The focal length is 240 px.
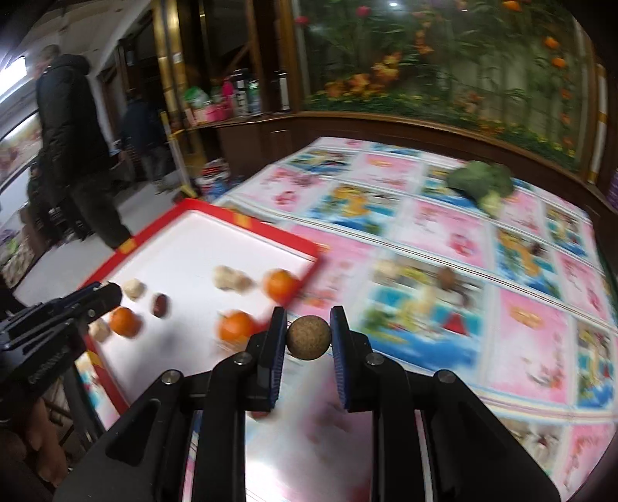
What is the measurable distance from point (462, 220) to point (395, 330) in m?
0.229

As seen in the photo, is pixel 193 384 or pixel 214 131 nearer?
pixel 193 384

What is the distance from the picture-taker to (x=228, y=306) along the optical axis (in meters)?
0.230

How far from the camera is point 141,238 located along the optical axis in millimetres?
302

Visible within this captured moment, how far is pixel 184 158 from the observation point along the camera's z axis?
6.351 feet

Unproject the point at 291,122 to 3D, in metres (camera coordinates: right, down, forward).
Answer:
(-0.089, -0.815, 1.313)

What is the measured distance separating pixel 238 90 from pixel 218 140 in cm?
56.5

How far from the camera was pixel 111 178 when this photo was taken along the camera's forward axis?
281.7 cm

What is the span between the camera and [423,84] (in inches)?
34.52

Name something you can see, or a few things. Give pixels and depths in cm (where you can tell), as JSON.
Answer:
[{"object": "patterned tablecloth", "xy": [521, 321]}, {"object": "tray", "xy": [247, 222], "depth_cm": 30.4}, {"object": "dark coat", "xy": [73, 147]}, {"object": "dark red fruit", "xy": [159, 305], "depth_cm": 21.6}, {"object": "small round brown fruit", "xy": [308, 338], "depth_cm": 10.9}]

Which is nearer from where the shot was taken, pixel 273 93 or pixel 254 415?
pixel 254 415

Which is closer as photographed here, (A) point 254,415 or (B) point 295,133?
(A) point 254,415

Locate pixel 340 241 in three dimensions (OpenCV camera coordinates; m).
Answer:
(0.043, -0.016, 0.299)

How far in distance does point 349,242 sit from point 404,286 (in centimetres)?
9.3

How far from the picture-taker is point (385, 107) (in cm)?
105.0

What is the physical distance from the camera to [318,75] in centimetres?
113.1

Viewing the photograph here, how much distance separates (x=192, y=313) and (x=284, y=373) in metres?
0.115

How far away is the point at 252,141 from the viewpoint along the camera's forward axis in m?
1.394
